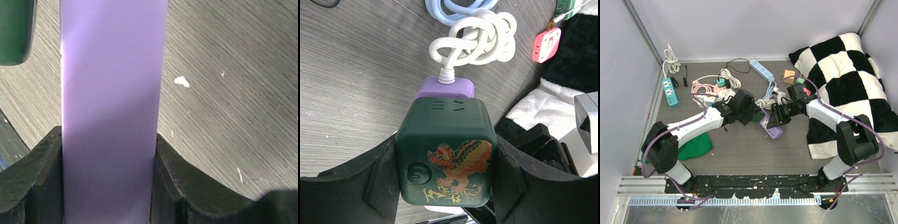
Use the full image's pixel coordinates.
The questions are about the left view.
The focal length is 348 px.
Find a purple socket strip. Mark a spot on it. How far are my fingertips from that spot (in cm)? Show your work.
Where the fingertips would meet: pixel (108, 137), depth ~ 14.9 cm
Purple socket strip: pixel (117, 18), depth ~ 9.9 cm
Forward = object depth - fingertip depth = 9.9 - 14.9 = -5.0 cm
Right of the fingertips ~ 0.4 cm
Down from the fingertips ~ -4.0 cm
Distance = sqrt(forward**2 + right**2 + down**2) = sqrt((-5.0)**2 + 0.4**2 + (-4.0)**2) = 6.4 cm
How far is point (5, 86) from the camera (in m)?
0.355
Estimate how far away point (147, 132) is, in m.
0.111
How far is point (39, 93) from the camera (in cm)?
31.8
